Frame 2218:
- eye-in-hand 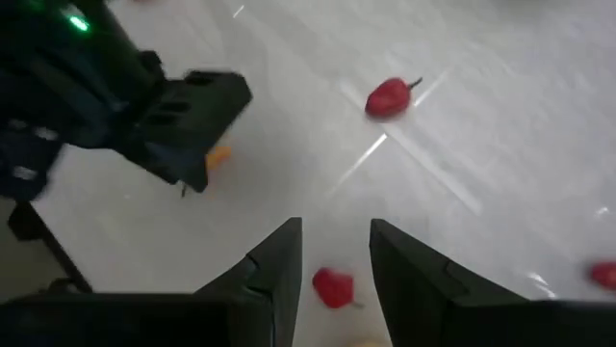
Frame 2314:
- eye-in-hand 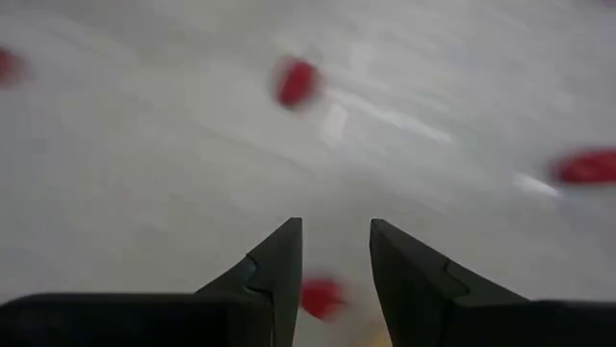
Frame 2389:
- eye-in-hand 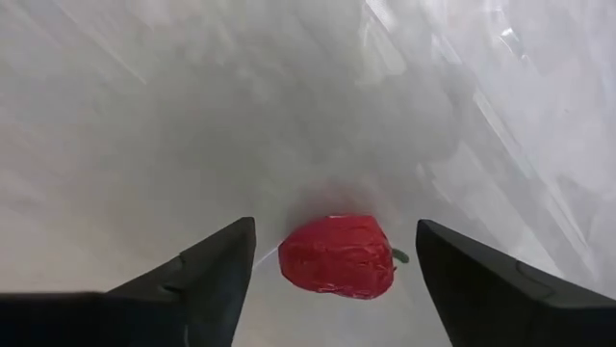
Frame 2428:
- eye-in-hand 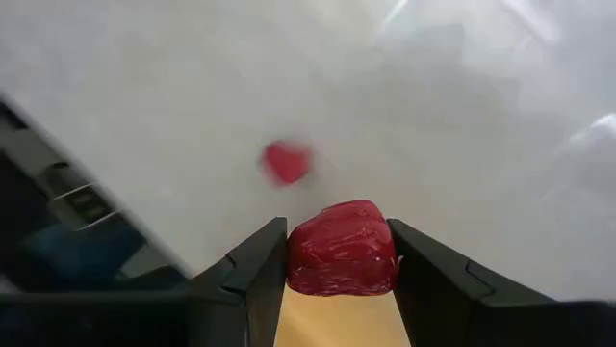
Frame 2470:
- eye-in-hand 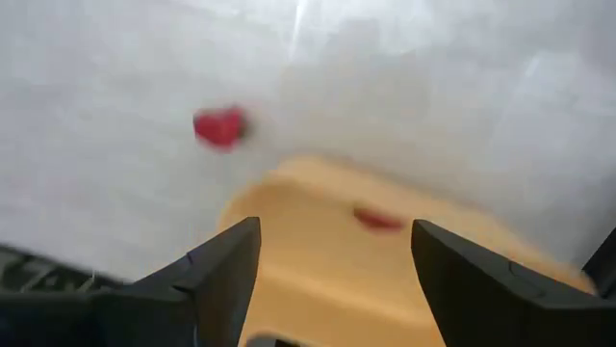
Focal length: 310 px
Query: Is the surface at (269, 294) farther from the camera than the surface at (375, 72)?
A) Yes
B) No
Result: A
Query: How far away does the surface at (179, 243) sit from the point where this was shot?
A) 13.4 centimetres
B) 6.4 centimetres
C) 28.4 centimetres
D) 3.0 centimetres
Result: C
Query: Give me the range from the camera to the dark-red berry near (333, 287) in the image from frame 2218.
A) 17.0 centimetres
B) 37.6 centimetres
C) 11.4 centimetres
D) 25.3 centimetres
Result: D
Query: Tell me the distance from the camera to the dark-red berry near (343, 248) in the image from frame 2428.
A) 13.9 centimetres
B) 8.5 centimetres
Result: B
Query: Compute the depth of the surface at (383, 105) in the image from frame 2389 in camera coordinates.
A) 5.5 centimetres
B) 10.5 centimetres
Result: B
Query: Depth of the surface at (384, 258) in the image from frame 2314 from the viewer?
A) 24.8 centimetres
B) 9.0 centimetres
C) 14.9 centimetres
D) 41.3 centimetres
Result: B
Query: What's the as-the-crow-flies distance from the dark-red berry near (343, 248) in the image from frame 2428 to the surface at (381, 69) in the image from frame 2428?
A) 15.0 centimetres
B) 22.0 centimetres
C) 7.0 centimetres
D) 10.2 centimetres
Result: A
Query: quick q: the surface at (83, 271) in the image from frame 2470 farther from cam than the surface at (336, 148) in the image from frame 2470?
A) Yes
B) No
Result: A
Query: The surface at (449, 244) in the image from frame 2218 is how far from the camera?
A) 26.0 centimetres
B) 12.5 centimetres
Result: A
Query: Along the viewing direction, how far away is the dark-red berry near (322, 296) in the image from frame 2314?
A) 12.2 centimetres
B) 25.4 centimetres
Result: B
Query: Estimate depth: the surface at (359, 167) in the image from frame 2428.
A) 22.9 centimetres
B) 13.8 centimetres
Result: A
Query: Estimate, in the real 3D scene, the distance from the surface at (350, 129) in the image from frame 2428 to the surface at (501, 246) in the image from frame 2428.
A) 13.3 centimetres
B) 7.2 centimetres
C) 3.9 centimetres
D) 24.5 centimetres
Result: A
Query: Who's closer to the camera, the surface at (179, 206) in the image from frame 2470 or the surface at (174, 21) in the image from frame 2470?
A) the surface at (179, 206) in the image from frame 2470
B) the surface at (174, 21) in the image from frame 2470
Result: B
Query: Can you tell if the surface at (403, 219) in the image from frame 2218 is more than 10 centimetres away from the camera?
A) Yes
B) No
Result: A
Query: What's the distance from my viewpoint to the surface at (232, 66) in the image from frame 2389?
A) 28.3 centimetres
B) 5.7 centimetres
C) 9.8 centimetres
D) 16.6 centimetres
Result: C
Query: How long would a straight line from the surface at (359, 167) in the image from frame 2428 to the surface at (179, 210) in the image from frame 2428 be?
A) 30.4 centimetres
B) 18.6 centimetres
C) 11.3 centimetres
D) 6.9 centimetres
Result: B
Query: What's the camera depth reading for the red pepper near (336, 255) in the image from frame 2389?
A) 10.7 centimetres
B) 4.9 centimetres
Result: A
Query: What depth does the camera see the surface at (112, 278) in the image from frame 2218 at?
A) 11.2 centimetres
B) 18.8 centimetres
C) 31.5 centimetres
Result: C
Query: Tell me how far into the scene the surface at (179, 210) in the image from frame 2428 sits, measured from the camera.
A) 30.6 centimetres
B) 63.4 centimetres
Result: A
